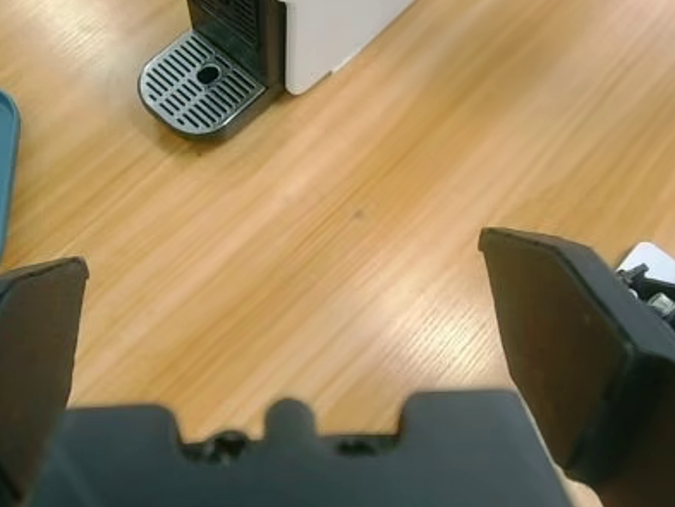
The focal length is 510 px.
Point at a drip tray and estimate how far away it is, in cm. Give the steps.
Location: (194, 90)
Opposite edges: (155, 57), (240, 124)
Size in pixels = sqrt((240 - 155)^2 + (124 - 57)^2) = 108 px
Actual size: about 8.8 cm
Distance = focal length * actual size / size in pixels = 510 * 8.8 / 108 = 41.6 cm
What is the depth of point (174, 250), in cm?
38.2
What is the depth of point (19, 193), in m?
0.392
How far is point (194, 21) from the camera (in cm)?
39.8
